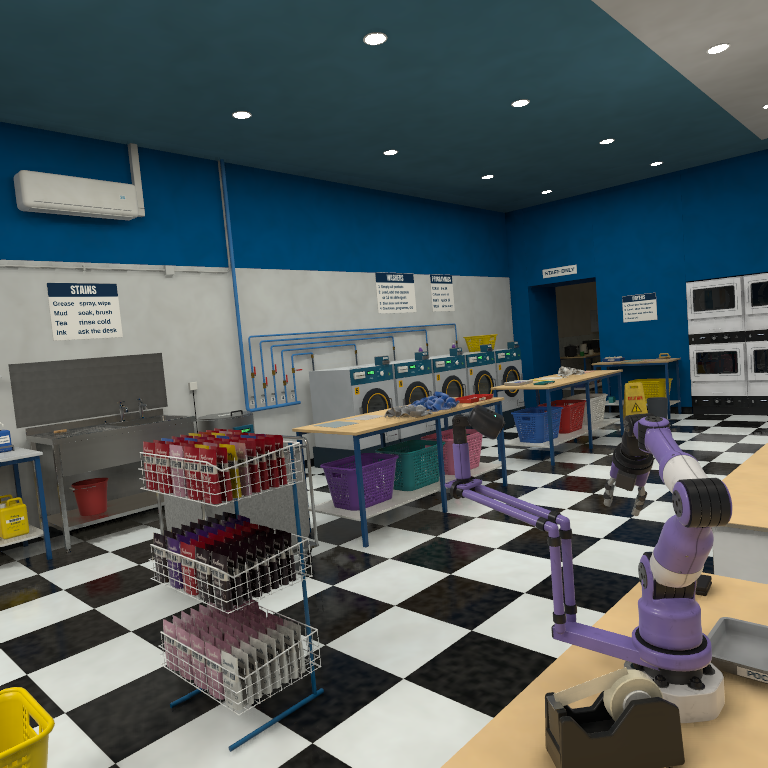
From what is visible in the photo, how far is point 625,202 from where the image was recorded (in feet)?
29.584

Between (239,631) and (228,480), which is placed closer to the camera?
(228,480)

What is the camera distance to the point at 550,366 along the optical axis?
1082.5 cm

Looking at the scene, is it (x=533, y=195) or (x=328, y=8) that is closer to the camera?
(x=328, y=8)

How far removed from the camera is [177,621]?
249.8 cm

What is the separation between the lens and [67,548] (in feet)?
15.242

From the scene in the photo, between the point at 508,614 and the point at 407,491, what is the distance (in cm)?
190.3

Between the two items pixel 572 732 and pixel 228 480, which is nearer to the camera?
pixel 572 732

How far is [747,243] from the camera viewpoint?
8.000 meters

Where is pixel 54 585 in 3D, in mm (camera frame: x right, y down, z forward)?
(-2187, 1337, 3979)

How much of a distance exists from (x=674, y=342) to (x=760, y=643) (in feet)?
27.826

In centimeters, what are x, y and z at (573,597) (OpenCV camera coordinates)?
(34.7, 39.1, 109.9)

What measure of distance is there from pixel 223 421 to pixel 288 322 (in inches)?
69.42

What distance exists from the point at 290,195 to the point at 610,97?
354.7 centimetres

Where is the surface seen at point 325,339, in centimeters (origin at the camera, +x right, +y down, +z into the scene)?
(-72.2, -54.9, 739.4)

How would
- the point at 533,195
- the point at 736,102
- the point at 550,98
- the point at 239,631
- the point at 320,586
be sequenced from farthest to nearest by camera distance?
the point at 533,195, the point at 736,102, the point at 550,98, the point at 320,586, the point at 239,631

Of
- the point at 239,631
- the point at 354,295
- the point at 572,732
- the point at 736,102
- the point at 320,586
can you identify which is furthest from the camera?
the point at 354,295

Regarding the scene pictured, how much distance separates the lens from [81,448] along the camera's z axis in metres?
4.716

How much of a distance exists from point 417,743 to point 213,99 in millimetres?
4699

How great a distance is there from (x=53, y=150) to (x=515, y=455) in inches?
214.87

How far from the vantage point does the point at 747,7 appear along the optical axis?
13.361 ft

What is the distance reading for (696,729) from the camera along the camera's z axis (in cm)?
91.7

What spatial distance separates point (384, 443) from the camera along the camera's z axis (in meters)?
5.255
